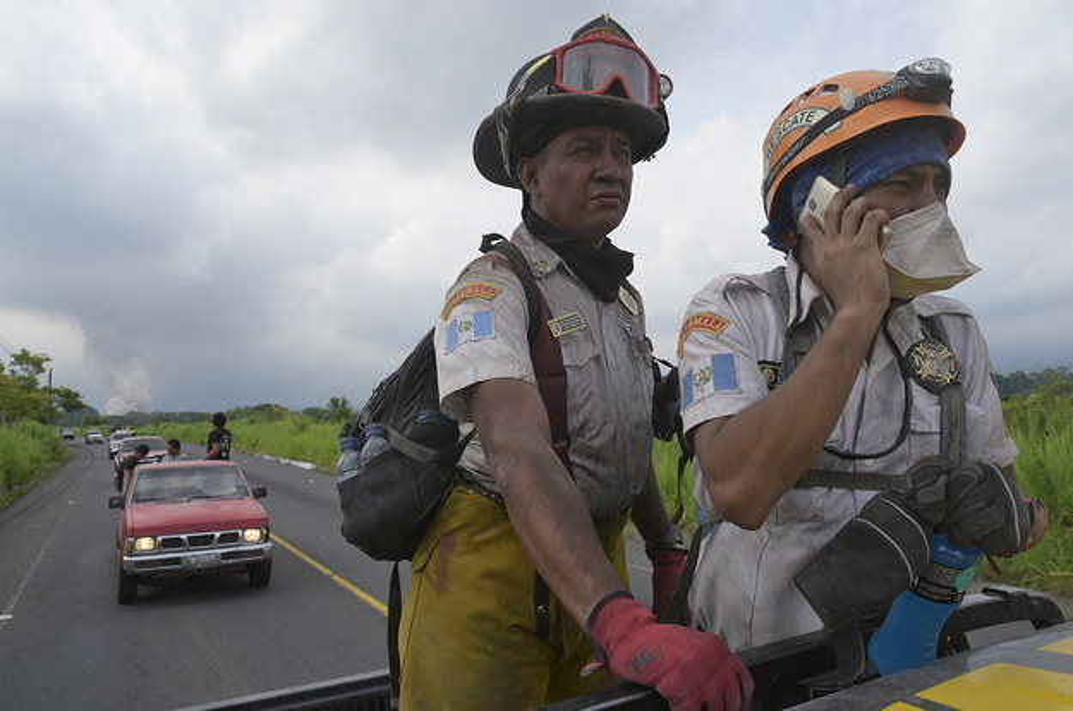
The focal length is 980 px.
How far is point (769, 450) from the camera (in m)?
1.047
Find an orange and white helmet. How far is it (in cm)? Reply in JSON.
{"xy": [852, 119], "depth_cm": 120.0}
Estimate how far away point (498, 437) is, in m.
1.202
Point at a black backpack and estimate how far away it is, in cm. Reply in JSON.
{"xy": [414, 442], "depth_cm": 140.2}
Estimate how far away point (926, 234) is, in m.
1.166
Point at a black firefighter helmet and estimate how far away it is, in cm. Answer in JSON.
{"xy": [575, 100], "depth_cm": 144.1}
